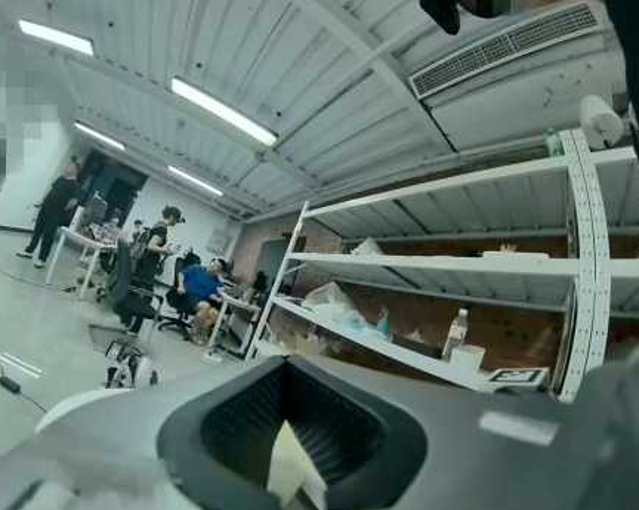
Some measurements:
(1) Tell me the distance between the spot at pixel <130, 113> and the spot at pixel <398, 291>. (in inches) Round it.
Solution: 177 inches
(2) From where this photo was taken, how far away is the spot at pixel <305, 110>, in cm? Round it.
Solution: 203 centimetres
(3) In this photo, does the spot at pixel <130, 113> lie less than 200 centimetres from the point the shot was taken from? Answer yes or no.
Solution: no
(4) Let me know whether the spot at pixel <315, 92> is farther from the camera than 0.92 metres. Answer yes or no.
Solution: yes
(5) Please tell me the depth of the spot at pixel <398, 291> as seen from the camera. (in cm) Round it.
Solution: 176 centimetres
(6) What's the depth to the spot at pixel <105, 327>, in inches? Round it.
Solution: 60 inches
